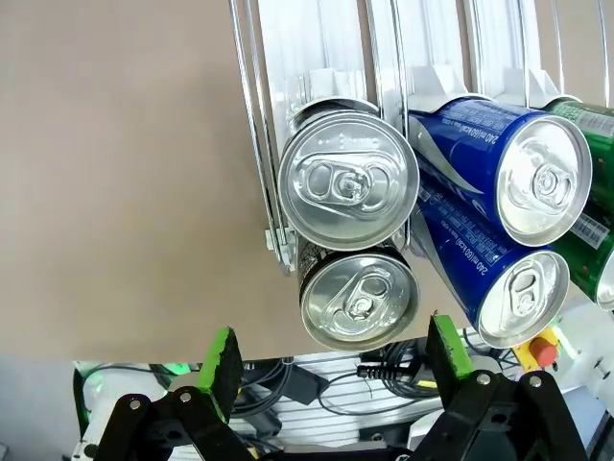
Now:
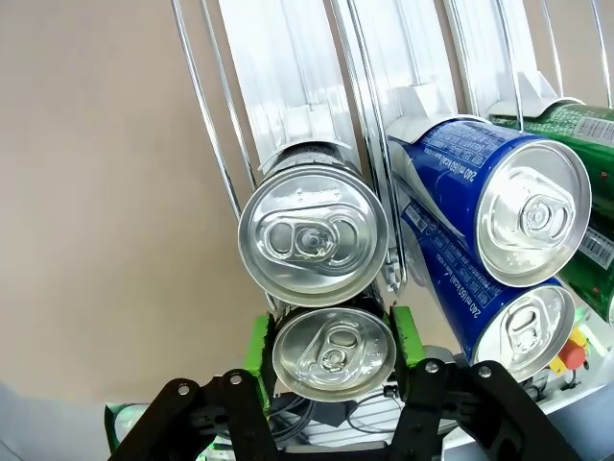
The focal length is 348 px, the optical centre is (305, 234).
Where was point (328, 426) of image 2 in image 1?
[298, 404]
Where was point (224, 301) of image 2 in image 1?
[217, 259]
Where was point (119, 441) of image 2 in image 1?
[87, 411]
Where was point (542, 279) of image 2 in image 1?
[547, 241]
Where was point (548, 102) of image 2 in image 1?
[550, 97]
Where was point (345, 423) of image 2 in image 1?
[316, 401]
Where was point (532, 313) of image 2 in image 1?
[533, 276]
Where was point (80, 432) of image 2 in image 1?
[43, 400]
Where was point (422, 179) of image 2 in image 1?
[438, 146]
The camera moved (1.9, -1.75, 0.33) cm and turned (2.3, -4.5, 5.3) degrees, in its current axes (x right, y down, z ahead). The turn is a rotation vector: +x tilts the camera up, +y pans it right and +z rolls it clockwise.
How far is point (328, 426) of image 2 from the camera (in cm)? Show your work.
Same point in image 1: (298, 404)
Lens distortion: too large to triangulate
Estimated depth ~ 53.8 cm
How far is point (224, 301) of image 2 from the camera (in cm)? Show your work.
Same point in image 1: (217, 259)
Lens distortion: small
Without the rotation = (217, 259) rotated by (-2.3, 4.5, -5.3) degrees = (249, 279)
Parallax in x = 249 - 224 = 25 px
Pixels from centre = 249 - 305 = -56 px
Depth = (focal length * move right - pixels from centre * move ahead) / parallax = (348 * 1.9 - (-56) * 0.33) / 25 = (661.2 - (-18.48)) / 25 = 679.68 / 25 = 27.2 cm
